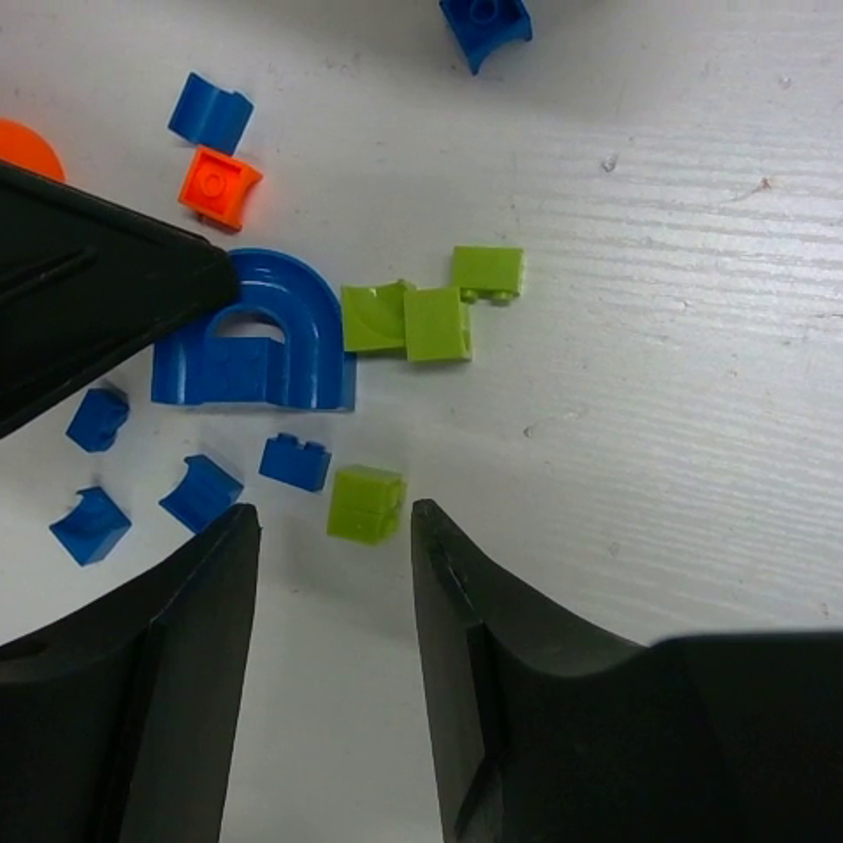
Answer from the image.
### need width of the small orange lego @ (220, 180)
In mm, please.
17 millimetres or so.

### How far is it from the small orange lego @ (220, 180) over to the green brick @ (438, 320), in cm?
Estimated: 6.9 centimetres.

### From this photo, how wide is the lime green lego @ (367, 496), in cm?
Around 1.7 centimetres, I'd say.

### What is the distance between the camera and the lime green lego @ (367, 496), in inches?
Around 6.4 inches.

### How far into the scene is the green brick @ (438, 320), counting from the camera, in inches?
About 6.2 inches.

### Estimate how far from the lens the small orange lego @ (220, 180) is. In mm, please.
Looks like 177 millimetres.

